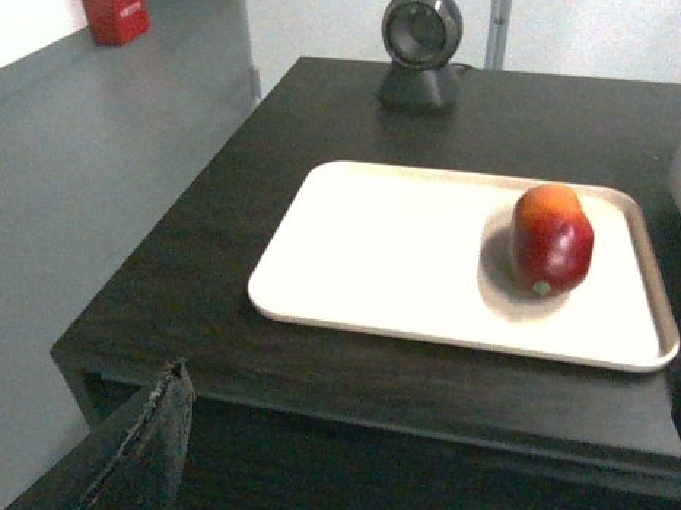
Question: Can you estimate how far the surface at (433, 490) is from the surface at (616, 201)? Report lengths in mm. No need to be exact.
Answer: Somewhere around 306 millimeters.

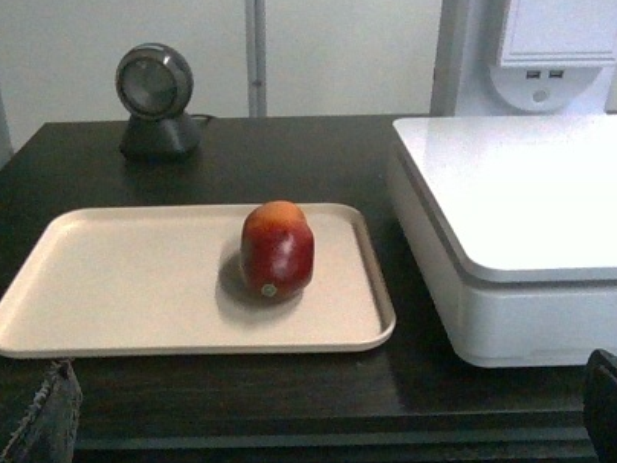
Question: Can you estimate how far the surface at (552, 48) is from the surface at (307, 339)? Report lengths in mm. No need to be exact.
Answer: Somewhere around 401 millimeters.

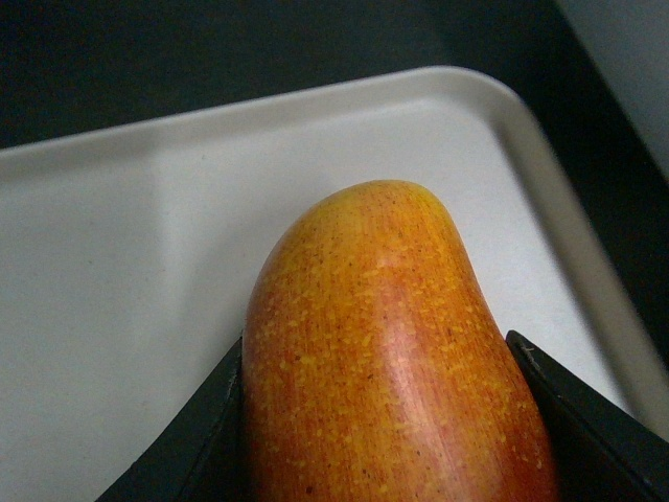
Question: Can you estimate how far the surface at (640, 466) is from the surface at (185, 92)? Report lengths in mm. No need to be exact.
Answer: Somewhere around 174 millimeters.

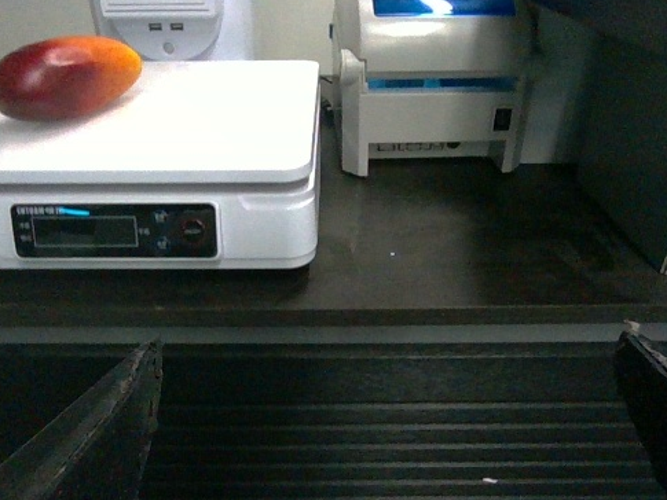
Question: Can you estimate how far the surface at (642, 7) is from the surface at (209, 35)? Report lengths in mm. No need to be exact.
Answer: Somewhere around 464 millimeters.

